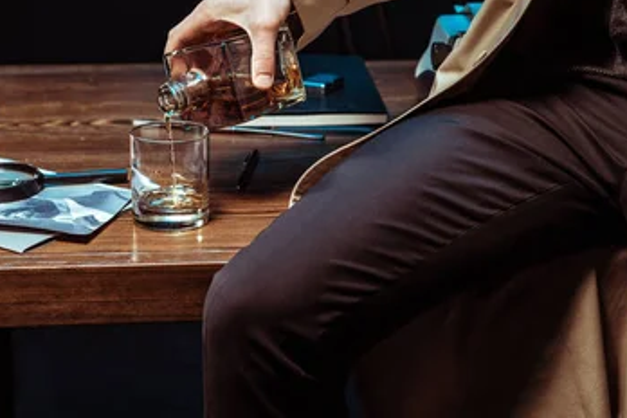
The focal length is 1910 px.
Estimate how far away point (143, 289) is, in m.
1.569
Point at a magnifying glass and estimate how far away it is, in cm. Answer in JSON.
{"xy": [17, 181], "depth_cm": 168.4}
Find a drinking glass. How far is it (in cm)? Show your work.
Location: (170, 173)
Edge pixels: (168, 123), (172, 227)
Size in pixels = √((172 - 168)² + (227 - 123)²) = 104 px
True size ≈ 8.9 cm
Depth = focal length · true size / size in pixels = 1910 · 8.9 / 104 = 163.5 cm
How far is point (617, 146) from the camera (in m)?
1.570
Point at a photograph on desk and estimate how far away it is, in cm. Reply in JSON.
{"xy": [31, 209], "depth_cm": 165.3}
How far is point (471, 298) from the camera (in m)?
1.585
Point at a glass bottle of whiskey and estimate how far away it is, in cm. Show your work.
Location: (227, 81)
Edge pixels: (159, 90), (299, 71)
Size in pixels = √((299 - 159)² + (90 - 71)²) = 141 px
True size ≈ 12.2 cm
Depth = focal length · true size / size in pixels = 1910 · 12.2 / 141 = 165.3 cm
